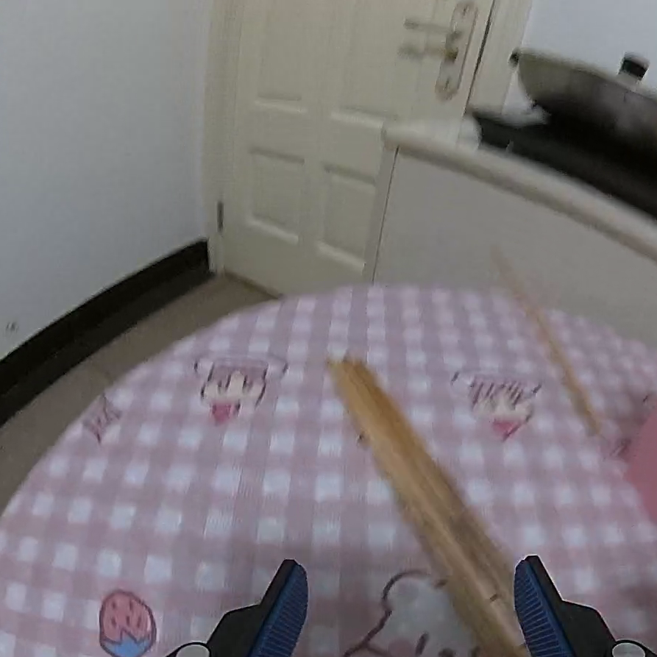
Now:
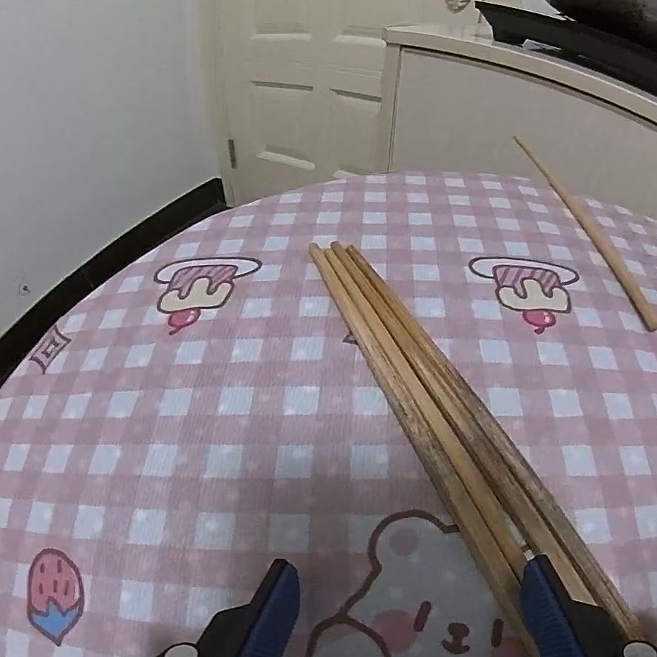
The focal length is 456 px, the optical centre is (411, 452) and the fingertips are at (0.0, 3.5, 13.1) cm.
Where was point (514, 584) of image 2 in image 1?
[484, 622]
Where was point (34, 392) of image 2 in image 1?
[92, 456]
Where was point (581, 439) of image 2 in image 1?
[535, 520]
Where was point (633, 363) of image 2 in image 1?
[576, 462]
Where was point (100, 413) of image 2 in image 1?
[159, 482]
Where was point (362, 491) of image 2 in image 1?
[376, 556]
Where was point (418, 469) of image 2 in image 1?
[416, 540]
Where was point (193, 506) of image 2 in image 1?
[249, 563]
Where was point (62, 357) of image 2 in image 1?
[115, 429]
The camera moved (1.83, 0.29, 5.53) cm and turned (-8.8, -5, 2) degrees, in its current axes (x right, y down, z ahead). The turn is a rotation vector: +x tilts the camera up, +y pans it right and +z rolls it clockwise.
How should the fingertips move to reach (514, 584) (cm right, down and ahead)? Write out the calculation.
In image 1: (484, 622)
Lens distortion: too large to triangulate
Estimated depth ≈ 12.6 cm
Right of the camera ≈ 3.0 cm
Down from the camera ≈ 3.8 cm
From the fingertips = (right, down, depth) − fingertips = (3.0, 3.8, 12.6) − (0.0, 3.5, 13.1) = (3.0, 0.3, -0.5) cm
Would closing now pinch that exact spot? maybe
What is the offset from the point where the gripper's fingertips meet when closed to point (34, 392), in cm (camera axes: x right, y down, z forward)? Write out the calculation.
In image 1: (92, 456)
Lens distortion: too large to triangulate
Estimated depth ≈ 14.6 cm
Right of the camera ≈ -16.3 cm
Down from the camera ≈ -2.6 cm
From the fingertips = (right, down, depth) − fingertips = (-16.3, -2.6, 14.6) − (0.0, 3.5, 13.1) = (-16.3, -6.1, 1.5) cm
Would closing now pinch that exact spot? no
